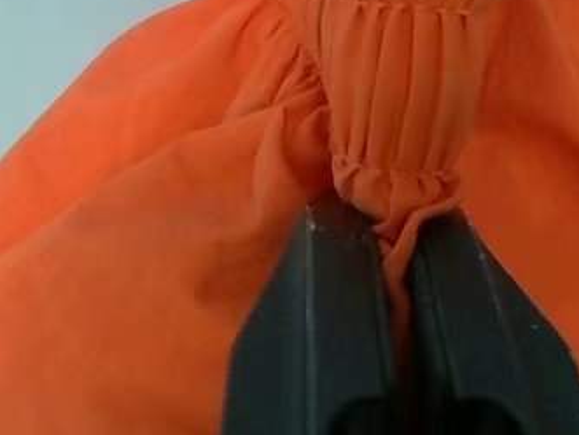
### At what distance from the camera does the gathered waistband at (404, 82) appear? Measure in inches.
Around 2.8 inches

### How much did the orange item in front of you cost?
I can't tell its price from the photo.

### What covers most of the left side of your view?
Loose orange fabric

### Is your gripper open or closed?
It is closed, with a fold of material pinched between its fingers.

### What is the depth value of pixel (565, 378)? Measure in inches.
Around 2.6 inches

